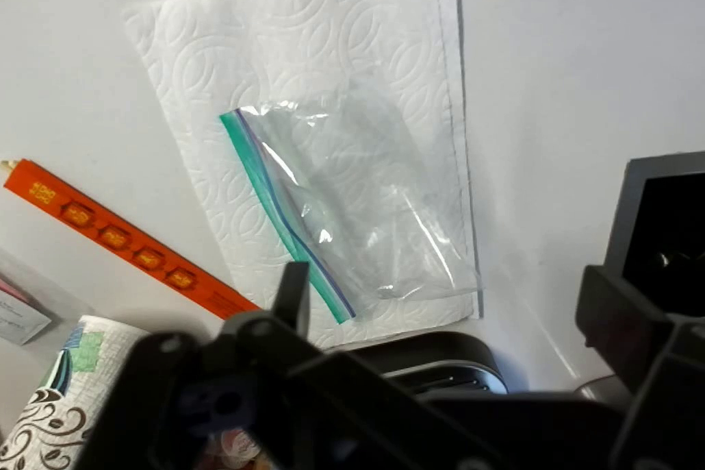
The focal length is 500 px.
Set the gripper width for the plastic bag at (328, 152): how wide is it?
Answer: about 0.110 m
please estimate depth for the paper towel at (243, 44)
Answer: about 0.294 m
